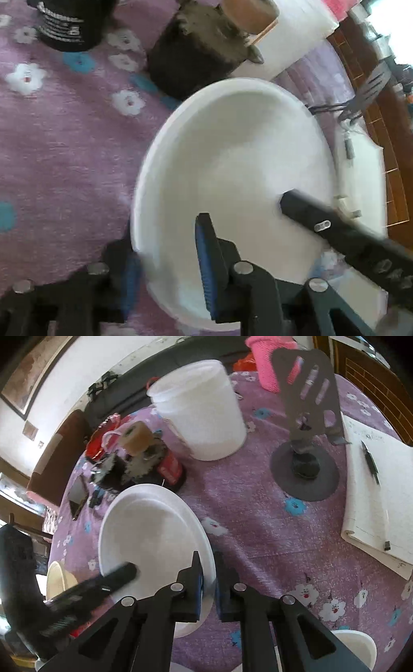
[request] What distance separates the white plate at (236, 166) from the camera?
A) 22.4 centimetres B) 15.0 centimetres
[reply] B
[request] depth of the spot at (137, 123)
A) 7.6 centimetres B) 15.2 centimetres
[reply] B
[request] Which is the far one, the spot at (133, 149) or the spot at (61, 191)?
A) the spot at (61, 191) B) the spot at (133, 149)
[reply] B
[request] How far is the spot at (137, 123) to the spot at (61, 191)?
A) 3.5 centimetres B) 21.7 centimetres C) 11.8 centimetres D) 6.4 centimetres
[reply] D
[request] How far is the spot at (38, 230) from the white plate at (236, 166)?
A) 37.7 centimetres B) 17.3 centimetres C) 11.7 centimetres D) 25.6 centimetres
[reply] C
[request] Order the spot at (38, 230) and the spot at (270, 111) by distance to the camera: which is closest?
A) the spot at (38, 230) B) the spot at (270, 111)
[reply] A
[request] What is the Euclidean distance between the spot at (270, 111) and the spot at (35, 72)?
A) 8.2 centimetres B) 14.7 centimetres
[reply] B
